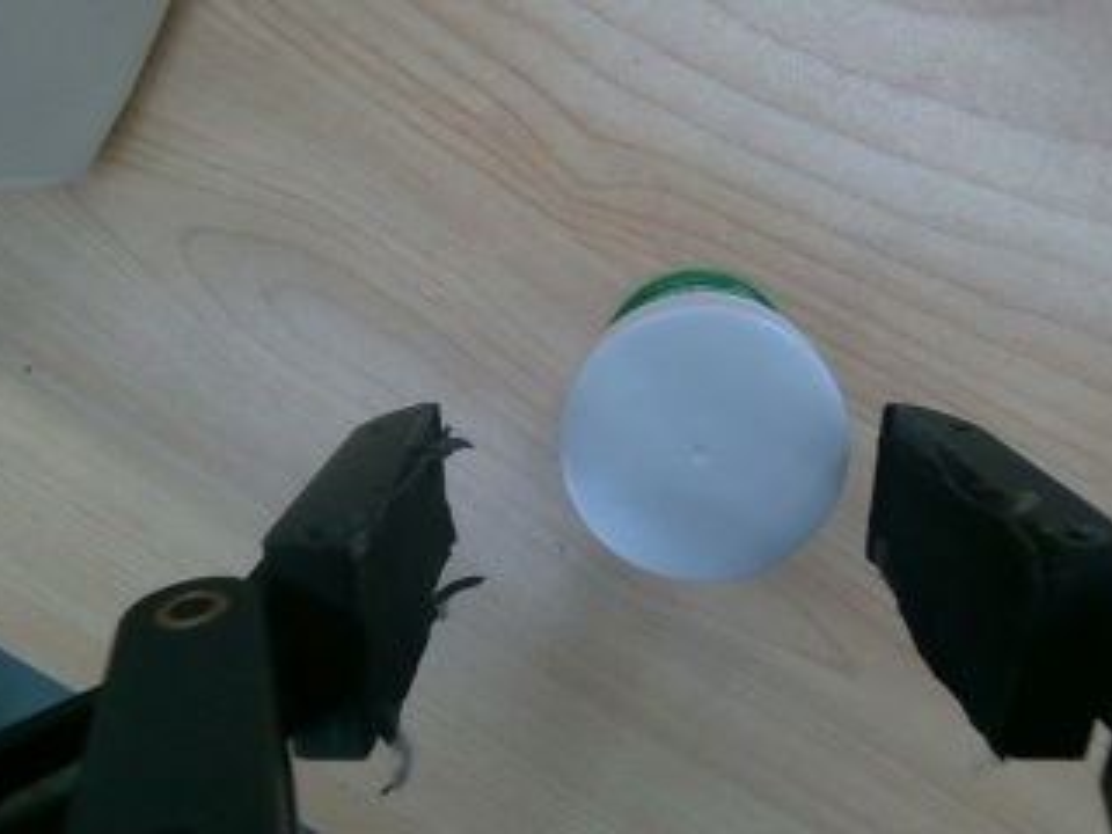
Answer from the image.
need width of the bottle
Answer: 0.040 meters
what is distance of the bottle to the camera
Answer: 0.104 meters
